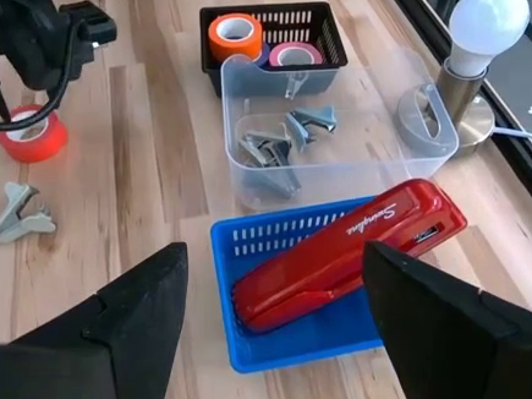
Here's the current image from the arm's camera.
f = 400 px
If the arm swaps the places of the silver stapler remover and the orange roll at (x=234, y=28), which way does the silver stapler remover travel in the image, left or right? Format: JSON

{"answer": "right"}

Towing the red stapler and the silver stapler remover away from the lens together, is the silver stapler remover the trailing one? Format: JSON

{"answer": "no"}

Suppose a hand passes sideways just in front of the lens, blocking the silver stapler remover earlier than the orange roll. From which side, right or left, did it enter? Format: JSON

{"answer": "left"}

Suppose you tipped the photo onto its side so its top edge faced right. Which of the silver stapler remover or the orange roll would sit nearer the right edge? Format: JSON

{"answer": "the orange roll"}

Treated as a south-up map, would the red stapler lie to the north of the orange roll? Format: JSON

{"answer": "yes"}

